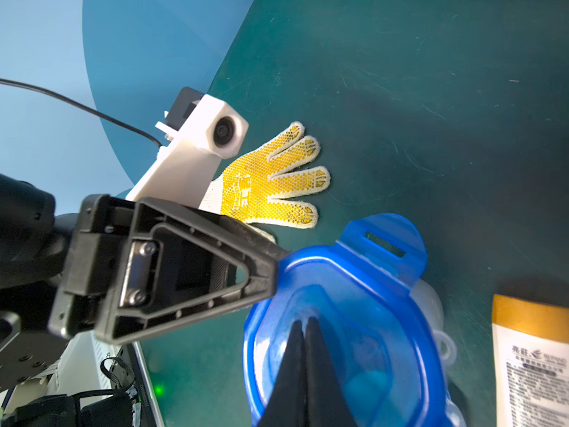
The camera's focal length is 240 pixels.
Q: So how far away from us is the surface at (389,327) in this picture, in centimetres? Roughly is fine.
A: 9 cm or so.
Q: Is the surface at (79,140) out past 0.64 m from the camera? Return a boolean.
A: False
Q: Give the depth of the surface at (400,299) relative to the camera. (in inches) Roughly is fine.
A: Roughly 3 in.
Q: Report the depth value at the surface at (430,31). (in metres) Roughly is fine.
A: The camera is 0.23 m from the surface at (430,31).
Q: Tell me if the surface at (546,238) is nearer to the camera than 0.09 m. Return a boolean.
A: False
